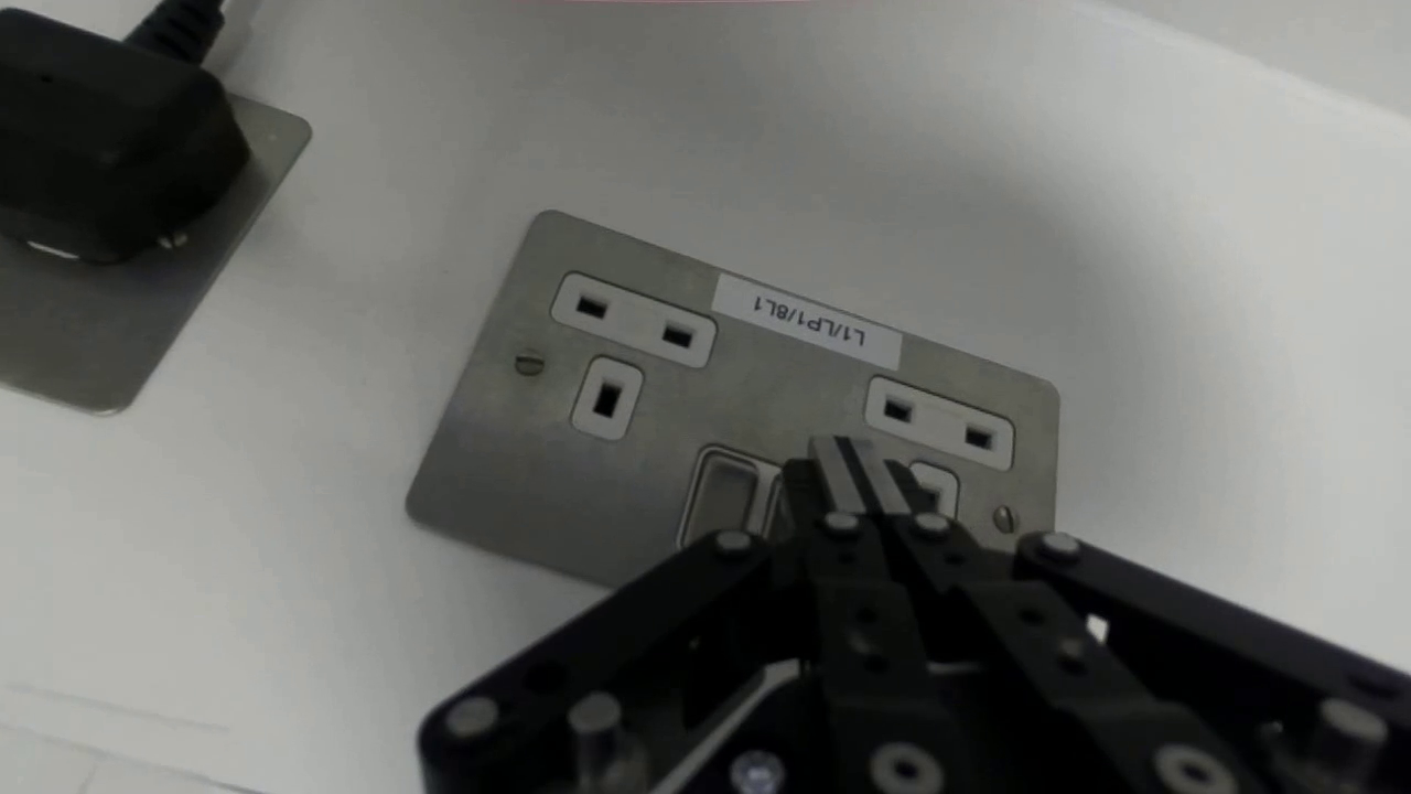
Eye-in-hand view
Prompt: What's the span of the socket near column 604, row 310 along its longest direction? (Unit: cm)
Response: 4.0 centimeters

Prompt: Please give distance of the white label near column 756, row 304 from the plug near column 125, row 150. (Unit: cm)
Response: 14.1 centimeters

